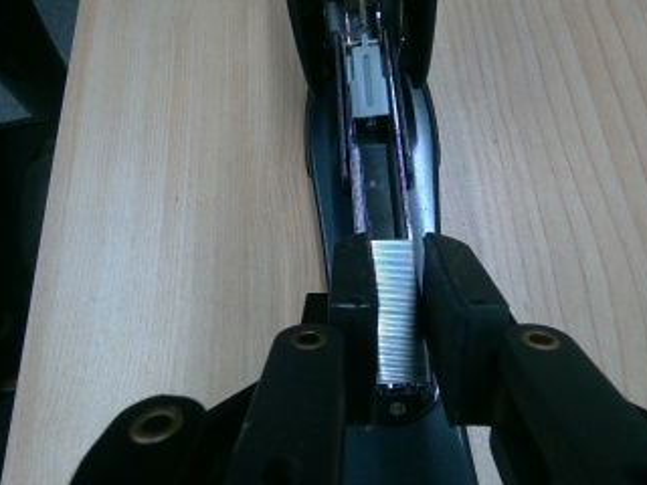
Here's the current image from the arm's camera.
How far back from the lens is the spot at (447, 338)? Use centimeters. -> Approx. 7.9 centimeters
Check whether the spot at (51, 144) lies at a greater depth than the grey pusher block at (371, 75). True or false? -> True
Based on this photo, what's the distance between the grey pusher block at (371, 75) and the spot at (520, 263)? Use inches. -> Approx. 3.5 inches
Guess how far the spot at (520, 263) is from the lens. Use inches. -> Approx. 6.3 inches
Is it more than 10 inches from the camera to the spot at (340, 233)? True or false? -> False
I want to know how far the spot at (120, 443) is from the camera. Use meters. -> Approx. 0.056 meters
